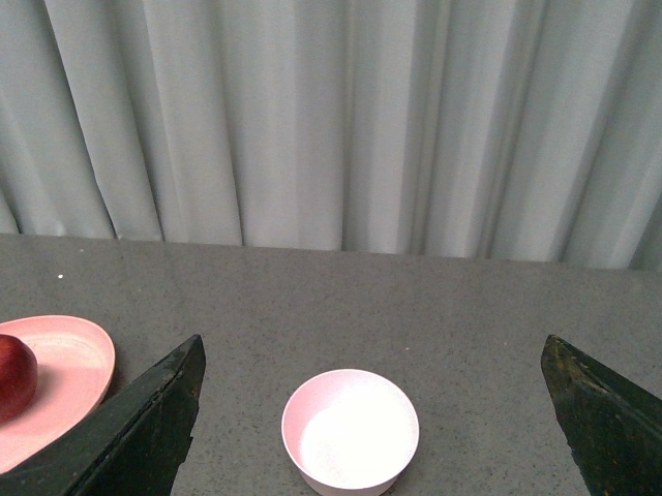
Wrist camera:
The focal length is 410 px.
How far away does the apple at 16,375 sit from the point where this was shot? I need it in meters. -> Looks like 0.404 meters.
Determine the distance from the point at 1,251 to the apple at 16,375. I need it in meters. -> Roughly 0.421 meters in a straight line.
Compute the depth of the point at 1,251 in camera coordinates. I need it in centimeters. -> 70.9 centimeters.
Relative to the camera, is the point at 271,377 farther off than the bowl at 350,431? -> Yes
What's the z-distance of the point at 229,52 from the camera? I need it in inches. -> Around 22.7 inches.
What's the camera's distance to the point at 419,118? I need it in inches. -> I'd say 24.2 inches.
